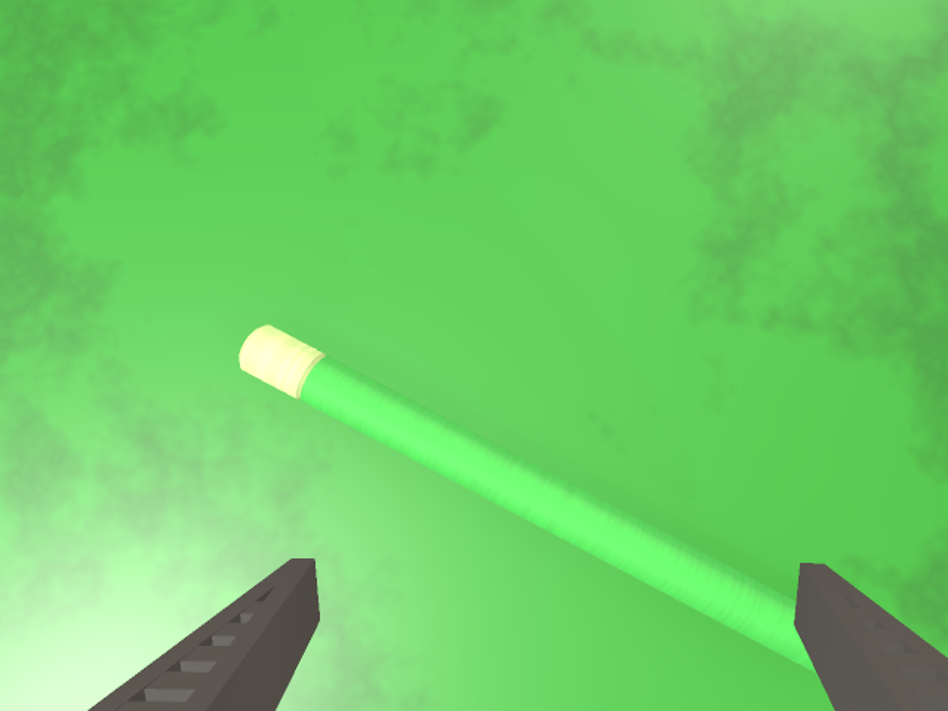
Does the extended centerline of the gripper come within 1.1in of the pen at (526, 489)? yep
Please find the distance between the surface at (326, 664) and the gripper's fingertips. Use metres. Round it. About 0.05m straight-line.
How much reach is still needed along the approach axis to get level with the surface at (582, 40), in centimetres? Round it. 5cm in the pointing direction.
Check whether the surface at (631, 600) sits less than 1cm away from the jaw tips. nope
